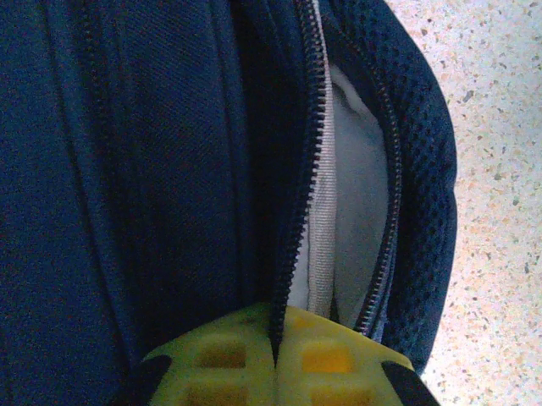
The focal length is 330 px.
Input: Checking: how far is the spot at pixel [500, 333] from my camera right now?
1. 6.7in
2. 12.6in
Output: 1. 6.7in
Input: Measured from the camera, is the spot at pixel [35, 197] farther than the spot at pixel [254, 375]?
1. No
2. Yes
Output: 2. Yes
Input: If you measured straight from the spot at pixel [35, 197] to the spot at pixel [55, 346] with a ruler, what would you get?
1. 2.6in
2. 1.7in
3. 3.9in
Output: 2. 1.7in
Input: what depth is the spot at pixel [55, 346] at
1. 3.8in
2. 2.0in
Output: 1. 3.8in
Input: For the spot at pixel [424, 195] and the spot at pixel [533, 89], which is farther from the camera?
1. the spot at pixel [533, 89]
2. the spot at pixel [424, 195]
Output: 1. the spot at pixel [533, 89]
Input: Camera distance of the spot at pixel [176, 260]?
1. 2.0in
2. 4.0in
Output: 2. 4.0in
